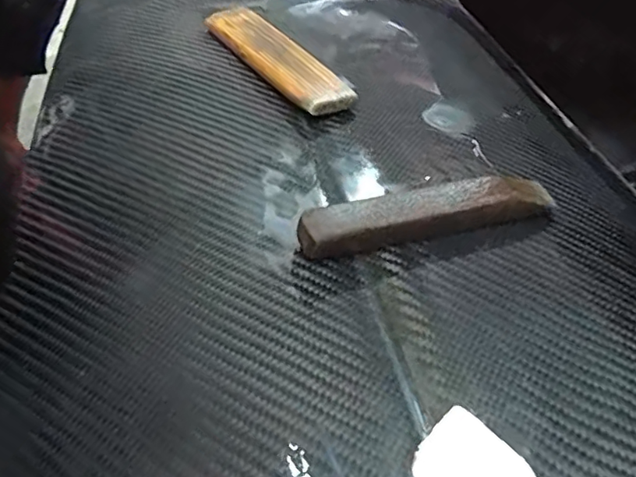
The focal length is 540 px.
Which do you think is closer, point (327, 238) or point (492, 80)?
point (327, 238)

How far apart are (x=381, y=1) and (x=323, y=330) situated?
31.7cm

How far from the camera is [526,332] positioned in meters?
0.351

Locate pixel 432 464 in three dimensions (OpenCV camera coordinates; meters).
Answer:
(0.040, 0.079, 0.189)

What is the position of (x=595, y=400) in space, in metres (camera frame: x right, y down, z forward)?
(0.171, 0.100, 0.331)

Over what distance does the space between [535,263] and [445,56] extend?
0.599 feet

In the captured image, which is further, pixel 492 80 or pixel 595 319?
pixel 492 80

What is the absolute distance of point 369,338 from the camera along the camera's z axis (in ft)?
1.054

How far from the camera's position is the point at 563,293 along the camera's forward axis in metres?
0.345

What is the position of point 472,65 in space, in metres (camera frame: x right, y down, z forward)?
(0.121, -0.136, 0.421)

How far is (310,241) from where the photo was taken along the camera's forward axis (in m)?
0.243

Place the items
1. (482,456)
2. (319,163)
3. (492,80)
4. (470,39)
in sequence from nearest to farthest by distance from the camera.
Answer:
(482,456) → (319,163) → (492,80) → (470,39)

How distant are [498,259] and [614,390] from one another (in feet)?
0.342

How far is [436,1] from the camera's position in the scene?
496mm

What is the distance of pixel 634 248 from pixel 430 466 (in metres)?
0.221

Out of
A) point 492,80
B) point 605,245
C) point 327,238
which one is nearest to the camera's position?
point 327,238

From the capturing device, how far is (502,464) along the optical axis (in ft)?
0.607

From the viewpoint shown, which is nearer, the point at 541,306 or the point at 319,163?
the point at 319,163

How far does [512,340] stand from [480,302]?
1.24 inches

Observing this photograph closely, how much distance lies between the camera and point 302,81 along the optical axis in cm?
33.6

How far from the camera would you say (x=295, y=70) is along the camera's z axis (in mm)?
346

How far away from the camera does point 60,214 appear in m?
0.392

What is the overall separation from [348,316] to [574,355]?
0.481ft
